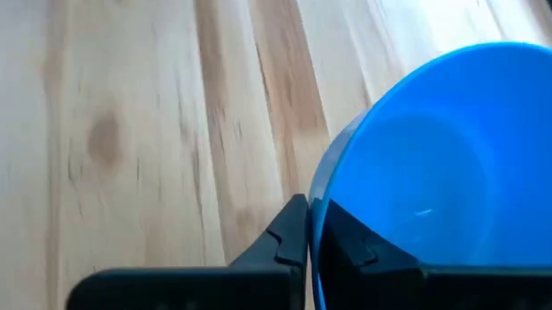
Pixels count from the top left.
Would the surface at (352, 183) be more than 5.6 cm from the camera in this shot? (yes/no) Yes
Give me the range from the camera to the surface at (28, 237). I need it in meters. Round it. The depth is 0.16 m.
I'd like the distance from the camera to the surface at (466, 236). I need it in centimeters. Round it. Maybe 13 cm.
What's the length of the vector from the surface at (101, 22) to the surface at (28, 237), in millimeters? Approximately 148 mm.
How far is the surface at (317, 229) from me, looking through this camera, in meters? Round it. 0.08 m or so.
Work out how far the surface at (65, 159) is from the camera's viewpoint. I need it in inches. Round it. Looks like 7 in.
